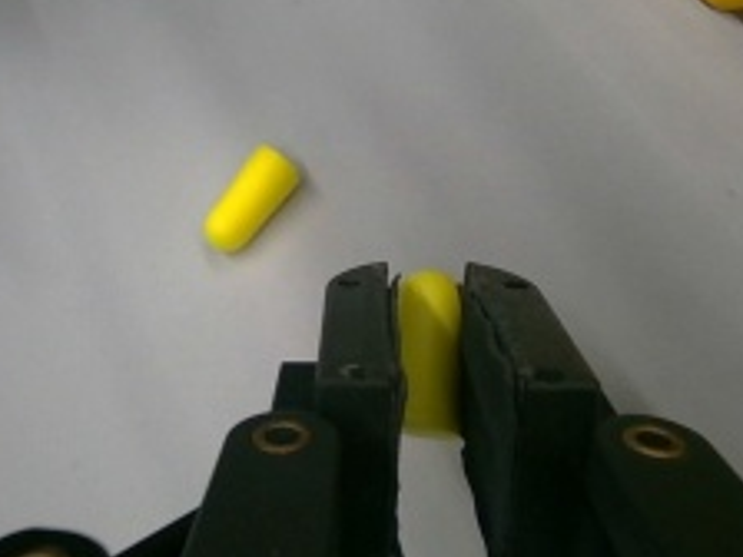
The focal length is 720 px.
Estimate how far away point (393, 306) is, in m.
0.09
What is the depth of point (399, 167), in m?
0.17
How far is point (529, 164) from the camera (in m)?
0.17
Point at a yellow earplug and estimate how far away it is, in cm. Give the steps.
Location: (263, 184)
Edge pixels: (213, 246), (283, 158)
Size in the image = sqrt((283 - 213)^2 + (246 - 158)^2) = 112 px
Actual size ≈ 2.5 cm
Depth = focal length * actual size / size in the image = 720 * 2.5 / 112 = 16.1 cm
